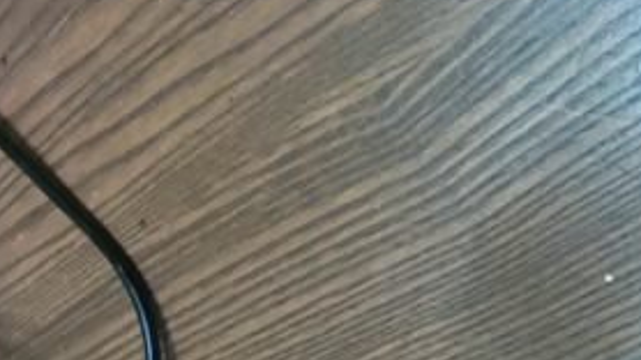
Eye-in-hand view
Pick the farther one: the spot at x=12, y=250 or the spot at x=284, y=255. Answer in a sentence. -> When the spot at x=12, y=250 and the spot at x=284, y=255 are compared by camera distance, the farther is the spot at x=12, y=250.
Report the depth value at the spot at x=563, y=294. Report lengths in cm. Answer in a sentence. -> The distance from the camera to the spot at x=563, y=294 is 18 centimeters.
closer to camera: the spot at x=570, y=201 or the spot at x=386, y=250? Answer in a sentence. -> Depth-wise, of the spot at x=570, y=201 and the spot at x=386, y=250, the nearer is the spot at x=570, y=201.
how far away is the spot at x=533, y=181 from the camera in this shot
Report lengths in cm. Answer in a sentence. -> The spot at x=533, y=181 sits 18 centimeters from the camera.
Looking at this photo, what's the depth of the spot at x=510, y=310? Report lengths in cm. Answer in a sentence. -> The depth of the spot at x=510, y=310 is 19 centimeters.
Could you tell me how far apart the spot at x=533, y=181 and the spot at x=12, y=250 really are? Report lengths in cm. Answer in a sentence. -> The spot at x=533, y=181 and the spot at x=12, y=250 are 19 centimeters apart.
